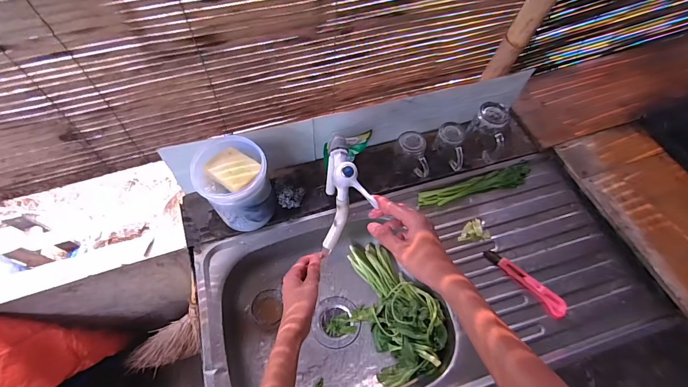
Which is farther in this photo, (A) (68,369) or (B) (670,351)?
(B) (670,351)

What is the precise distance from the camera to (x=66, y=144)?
751 mm

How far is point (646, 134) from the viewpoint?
2.753 feet

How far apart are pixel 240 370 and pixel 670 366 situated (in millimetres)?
1660

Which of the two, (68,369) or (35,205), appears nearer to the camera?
(68,369)

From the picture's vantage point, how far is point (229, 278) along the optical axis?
2.591 feet

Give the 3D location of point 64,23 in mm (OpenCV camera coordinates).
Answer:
(-437, -266, 553)

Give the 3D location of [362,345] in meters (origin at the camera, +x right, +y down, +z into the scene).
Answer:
(0.040, 0.331, 0.768)

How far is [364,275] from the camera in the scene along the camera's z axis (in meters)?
0.83

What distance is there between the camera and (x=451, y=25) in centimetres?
81.2

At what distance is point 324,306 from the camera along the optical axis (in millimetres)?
818

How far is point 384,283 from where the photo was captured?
0.81 m

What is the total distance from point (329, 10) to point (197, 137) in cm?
42.4

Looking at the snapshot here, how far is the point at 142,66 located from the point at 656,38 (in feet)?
4.52

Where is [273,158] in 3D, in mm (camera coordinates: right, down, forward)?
(-154, -77, 769)

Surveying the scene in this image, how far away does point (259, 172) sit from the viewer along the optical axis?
0.65m

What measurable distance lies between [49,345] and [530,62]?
159.9 cm

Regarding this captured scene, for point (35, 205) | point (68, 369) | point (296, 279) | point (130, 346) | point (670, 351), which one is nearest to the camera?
point (296, 279)

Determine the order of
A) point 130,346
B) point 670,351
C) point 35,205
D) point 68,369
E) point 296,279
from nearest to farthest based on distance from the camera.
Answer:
point 296,279, point 68,369, point 130,346, point 670,351, point 35,205

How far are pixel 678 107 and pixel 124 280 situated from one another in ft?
5.07

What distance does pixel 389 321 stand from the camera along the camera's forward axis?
764 mm

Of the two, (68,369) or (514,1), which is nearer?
(514,1)

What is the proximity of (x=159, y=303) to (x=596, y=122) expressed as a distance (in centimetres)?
140.4
